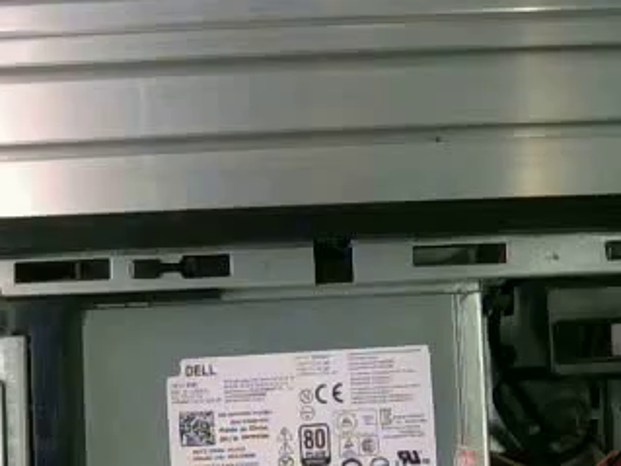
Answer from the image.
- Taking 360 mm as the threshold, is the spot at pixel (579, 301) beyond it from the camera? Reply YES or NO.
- NO
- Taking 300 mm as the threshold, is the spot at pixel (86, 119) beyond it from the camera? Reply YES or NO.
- YES
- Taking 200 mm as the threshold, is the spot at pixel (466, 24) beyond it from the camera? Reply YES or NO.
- YES
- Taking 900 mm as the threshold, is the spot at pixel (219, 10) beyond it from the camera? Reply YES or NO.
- NO
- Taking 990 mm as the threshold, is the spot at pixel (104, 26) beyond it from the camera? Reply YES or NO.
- NO
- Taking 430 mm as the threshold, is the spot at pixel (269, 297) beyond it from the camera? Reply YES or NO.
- NO
